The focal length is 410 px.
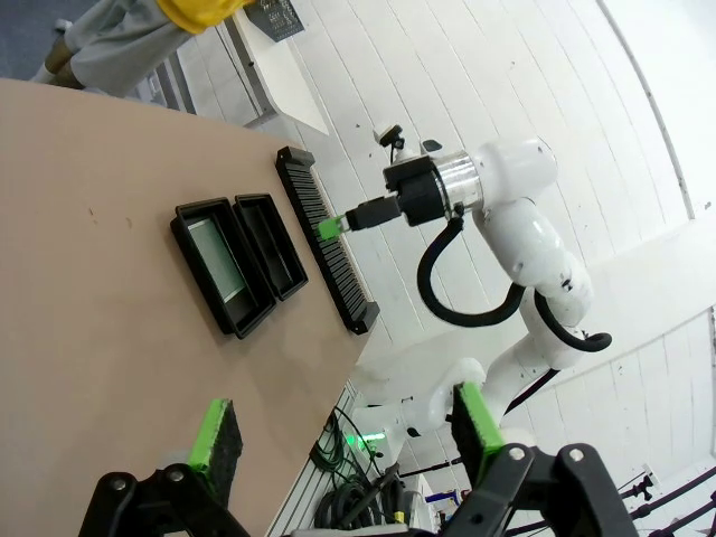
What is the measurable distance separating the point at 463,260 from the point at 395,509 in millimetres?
1341

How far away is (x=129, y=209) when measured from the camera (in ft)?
1.38

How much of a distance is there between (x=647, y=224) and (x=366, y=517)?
1.89 metres

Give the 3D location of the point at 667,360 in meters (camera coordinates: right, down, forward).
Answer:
(1.752, 0.491, 1.773)

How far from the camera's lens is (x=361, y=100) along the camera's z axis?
6.579ft

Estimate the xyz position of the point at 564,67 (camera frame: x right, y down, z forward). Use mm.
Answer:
(1053, -1049, 1683)

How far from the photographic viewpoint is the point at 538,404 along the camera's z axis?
2.01m

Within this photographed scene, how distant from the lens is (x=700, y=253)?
1589mm

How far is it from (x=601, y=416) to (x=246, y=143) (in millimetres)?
2266

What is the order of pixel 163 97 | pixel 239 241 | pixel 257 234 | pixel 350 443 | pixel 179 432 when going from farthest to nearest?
1. pixel 163 97
2. pixel 350 443
3. pixel 257 234
4. pixel 239 241
5. pixel 179 432

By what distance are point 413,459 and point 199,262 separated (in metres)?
2.18

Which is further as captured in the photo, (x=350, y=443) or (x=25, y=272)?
(x=350, y=443)

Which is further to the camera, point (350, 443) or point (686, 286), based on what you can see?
point (686, 286)

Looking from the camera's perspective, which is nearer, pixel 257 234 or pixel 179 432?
pixel 179 432

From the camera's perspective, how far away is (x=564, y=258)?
0.52 m

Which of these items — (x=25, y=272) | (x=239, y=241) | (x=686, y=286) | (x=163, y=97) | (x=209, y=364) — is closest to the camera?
(x=25, y=272)

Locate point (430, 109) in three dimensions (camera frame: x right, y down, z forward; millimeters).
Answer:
(372, -841, 1928)

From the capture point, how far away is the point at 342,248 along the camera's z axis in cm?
111.5

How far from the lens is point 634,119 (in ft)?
5.31

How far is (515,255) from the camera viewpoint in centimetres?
51.0

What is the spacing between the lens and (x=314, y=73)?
2.02m

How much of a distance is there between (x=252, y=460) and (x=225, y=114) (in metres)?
2.17

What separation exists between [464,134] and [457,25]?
0.60 meters
